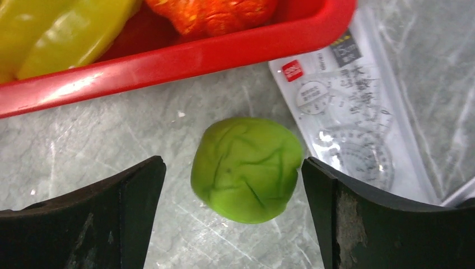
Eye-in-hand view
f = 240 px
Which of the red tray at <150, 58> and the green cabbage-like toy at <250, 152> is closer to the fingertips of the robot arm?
the green cabbage-like toy
